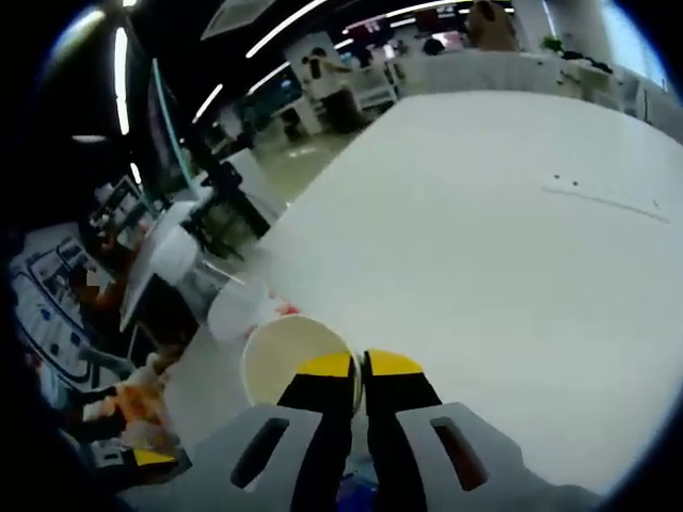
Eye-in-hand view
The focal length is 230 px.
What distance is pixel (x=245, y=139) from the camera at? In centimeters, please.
365.7
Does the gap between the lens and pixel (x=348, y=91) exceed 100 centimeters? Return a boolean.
true
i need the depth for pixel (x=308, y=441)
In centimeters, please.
4.5
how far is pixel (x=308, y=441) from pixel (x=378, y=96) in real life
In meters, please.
2.897
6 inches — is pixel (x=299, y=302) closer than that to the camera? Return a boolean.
false
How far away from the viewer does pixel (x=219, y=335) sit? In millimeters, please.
115
